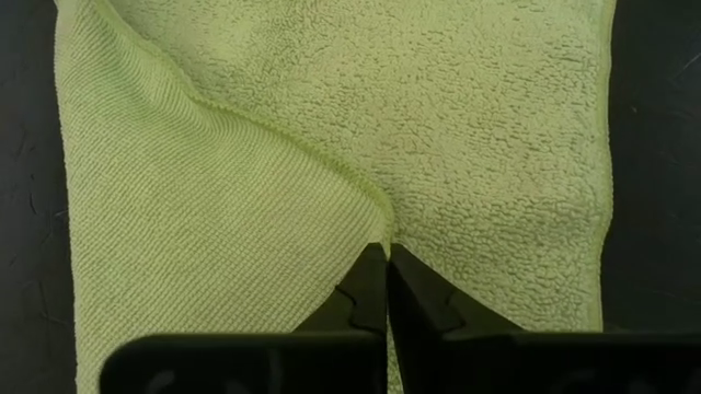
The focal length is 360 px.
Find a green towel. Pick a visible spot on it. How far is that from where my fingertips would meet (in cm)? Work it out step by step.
Where the fingertips would meet: at (386, 262), depth ≈ 11.0 cm
Green towel: at (274, 119), depth ≈ 13.7 cm
Forward = object depth − fingertip depth = 13.7 − 11.0 = 2.7 cm
Right of the fingertips ≈ -4.1 cm
Down from the fingertips ≈ -5.0 cm
Straight-line distance = √(forward² + right² + down²) = √(2.7² + (-4.1)² + (-5.0)²) = 7.0 cm
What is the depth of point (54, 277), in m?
0.14
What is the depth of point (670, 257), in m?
0.12
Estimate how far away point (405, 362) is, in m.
0.08
